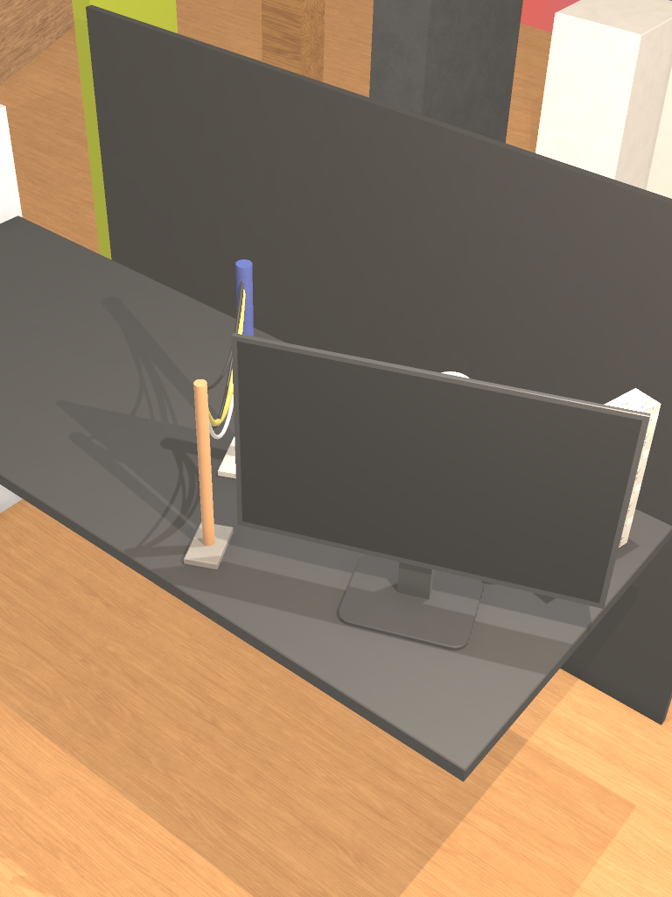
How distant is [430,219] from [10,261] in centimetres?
101.5

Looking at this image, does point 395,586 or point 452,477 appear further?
point 395,586

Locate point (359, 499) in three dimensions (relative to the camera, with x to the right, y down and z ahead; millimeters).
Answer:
(37, 81, 1892)

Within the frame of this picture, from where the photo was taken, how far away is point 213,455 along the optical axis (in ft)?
7.520

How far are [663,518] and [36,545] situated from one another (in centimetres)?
171.4

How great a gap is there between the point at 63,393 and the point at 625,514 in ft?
3.968

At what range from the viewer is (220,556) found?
2.059m

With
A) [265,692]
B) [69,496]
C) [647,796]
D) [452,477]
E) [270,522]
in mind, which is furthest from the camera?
[265,692]

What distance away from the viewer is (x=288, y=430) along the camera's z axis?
1.849 meters

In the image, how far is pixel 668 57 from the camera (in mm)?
4556

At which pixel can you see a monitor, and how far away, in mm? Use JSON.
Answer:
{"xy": [430, 483], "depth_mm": 1828}

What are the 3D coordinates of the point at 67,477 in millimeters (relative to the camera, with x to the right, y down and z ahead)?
(-500, 55, 2228)

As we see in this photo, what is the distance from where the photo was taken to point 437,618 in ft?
6.432

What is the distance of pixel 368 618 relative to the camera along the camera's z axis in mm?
1958

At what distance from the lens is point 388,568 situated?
2.050 metres

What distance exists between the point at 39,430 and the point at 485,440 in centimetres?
99.1

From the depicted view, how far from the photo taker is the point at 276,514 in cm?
196.7
